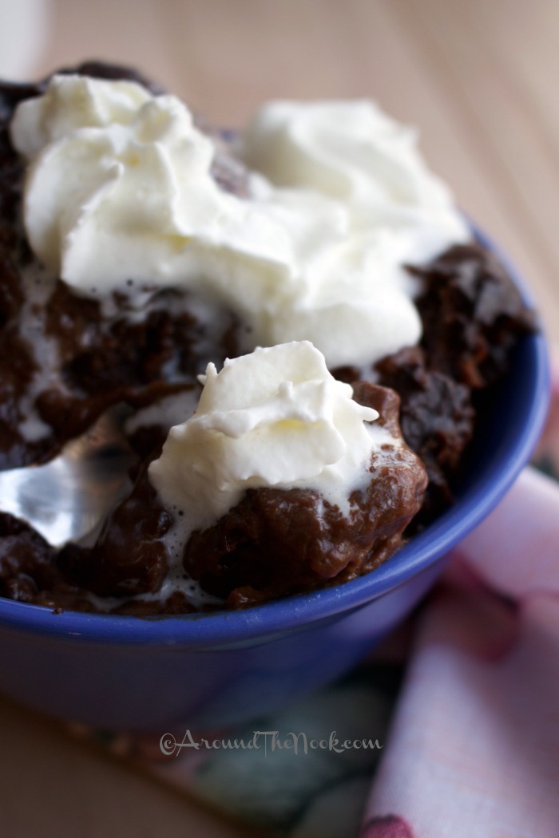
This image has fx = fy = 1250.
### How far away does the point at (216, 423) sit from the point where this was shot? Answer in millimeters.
165

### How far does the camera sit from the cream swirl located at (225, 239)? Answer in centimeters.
19.0

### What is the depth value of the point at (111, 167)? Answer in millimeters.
189

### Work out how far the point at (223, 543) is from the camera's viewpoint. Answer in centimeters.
16.9

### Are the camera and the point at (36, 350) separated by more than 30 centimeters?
no

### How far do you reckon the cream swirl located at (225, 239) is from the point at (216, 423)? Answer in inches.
1.5

